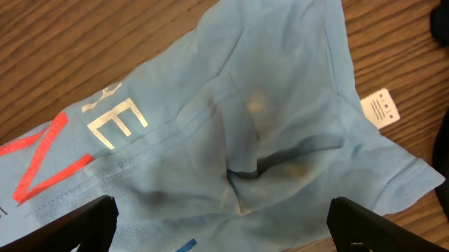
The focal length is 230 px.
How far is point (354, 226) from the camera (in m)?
0.077
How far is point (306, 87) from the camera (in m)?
0.153
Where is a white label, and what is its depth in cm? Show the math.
Location: (379, 107)
Opposite edges: (371, 93), (387, 125)
Size in pixels = sqrt((387 - 371)^2 + (125 - 93)^2) = 36 px
Physical size ≈ 2.7 cm
Distance from the camera = focal length * physical size / size in pixels = 230 * 2.7 / 36 = 17.2 cm
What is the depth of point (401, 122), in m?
0.169
